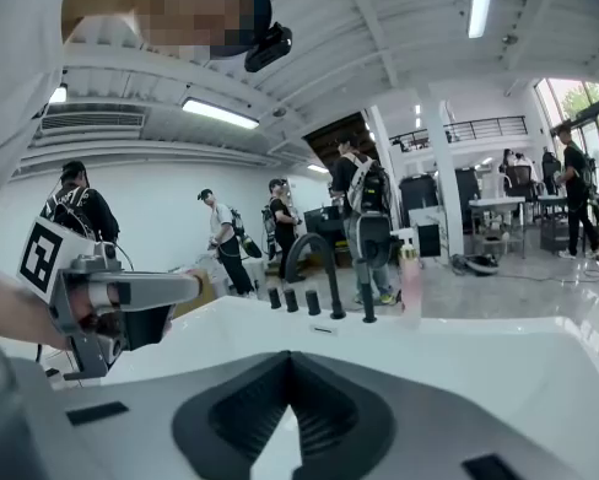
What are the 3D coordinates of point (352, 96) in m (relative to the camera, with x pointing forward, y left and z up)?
(2.620, -0.885, 2.392)

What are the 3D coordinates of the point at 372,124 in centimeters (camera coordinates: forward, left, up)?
(320.6, -141.9, 226.9)

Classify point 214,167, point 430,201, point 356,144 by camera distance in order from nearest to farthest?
point 356,144, point 430,201, point 214,167

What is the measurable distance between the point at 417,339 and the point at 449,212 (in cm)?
273.8

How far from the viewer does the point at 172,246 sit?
8.587 feet

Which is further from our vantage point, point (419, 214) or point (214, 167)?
point (214, 167)

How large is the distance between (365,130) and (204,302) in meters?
4.19

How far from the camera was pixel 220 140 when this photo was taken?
10.654ft

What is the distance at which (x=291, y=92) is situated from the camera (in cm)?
244.9

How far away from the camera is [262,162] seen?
13.576 ft

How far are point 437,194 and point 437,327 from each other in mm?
3187

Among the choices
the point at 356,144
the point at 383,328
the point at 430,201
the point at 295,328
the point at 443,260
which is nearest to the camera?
the point at 383,328

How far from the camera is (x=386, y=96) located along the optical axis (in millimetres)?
2422

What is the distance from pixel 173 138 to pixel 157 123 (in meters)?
0.52

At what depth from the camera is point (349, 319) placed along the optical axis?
538 millimetres

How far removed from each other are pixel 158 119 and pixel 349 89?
2988 mm

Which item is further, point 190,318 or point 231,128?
point 231,128

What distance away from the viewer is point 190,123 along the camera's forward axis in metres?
2.45

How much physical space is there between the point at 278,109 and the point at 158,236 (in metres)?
2.59

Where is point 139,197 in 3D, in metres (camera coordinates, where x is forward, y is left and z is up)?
(2.248, 2.418, 0.705)

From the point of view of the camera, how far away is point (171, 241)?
261.4cm

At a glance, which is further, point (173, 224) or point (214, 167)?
point (214, 167)

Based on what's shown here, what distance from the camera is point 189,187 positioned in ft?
9.71
